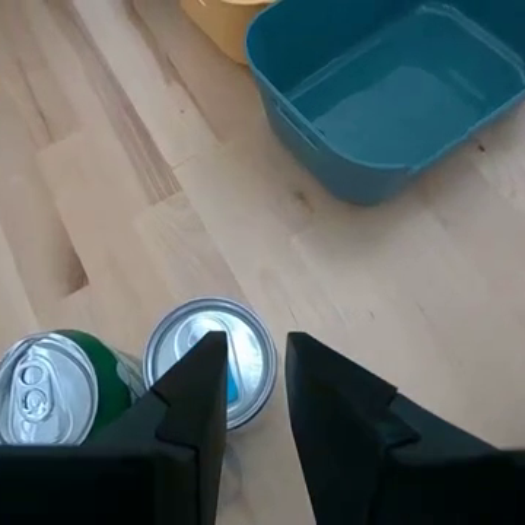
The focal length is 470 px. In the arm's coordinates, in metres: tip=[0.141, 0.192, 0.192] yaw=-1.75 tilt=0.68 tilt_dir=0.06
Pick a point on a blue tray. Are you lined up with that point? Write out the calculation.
Blue tray: at (388, 75)
Where the gripper would land if lowered straight down: (288, 389)
Gap right in the picture ≈ 0.086 m
Gap up in the picture ≈ 0.236 m
Picture right, in the arm's axes = (cos(yaw), sin(yaw)) = (cos(-1.75), sin(-1.75)) = (-0.178, -0.984)
Picture up, in the arm's axes = (-sin(yaw), cos(yaw)) = (0.984, -0.178)
Move = gap right × picture right + gap up × picture up = 0.086 × (-0.178, -0.984) + 0.236 × (0.984, -0.178) = (0.217, -0.127) m
Goal = tip + move = (0.141, 0.192) + (0.217, -0.127) = (0.358, 0.065) m
Distance to move = √(0.217² + (-0.127)²) = 0.251 m
Lined up (within 0.02 m)? 0.251 ≥ 0.02, so no
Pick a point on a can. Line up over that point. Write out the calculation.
Can: at (63, 387)
Where the gripper would land if lowered straight down: (288, 389)
Gap right in the picture ≈ -0.089 m
Gap up in the picture ≈ -0.005 m
Picture right, in the arm's axes = (cos(yaw), sin(yaw)) = (cos(-1.75), sin(-1.75)) = (-0.178, -0.984)
Picture up, in the arm's axes = (-sin(yaw), cos(yaw)) = (0.984, -0.178)
Move = gap right × picture right + gap up × picture up = -0.089 × (-0.178, -0.984) + (-0.005) × (0.984, -0.178) = (0.011, 0.088) m
Goal = tip + move = (0.141, 0.192) + (0.011, 0.088) = (0.152, 0.280) m
Distance to move = √(0.011² + 0.088²) = 0.089 m
Lined up before moving (within 0.02 m)? 0.089 ≥ 0.02, so no
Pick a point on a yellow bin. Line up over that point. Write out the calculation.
Yellow bin: at (216, 21)
Where the gripper would land if lowered straight down: (288, 389)
Gap right in the picture ≈ -0.042 m
Gap up in the picture ≈ 0.271 m
Picture right, in the arm's axes = (cos(yaw), sin(yaw)) = (cos(-1.75), sin(-1.75)) = (-0.178, -0.984)
Picture up, in the arm's axes = (-sin(yaw), cos(yaw)) = (0.984, -0.178)
Move = gap right × picture right + gap up × picture up = -0.042 × (-0.178, -0.984) + 0.271 × (0.984, -0.178) = (0.274, -0.007) m
Goal = tip + move = (0.141, 0.192) + (0.274, -0.007) = (0.415, 0.185) m
Distance to move = √(0.274² + (-0.007)²) = 0.274 m
Lined up before moving (within 0.02 m)? 0.274 ≥ 0.02, so no
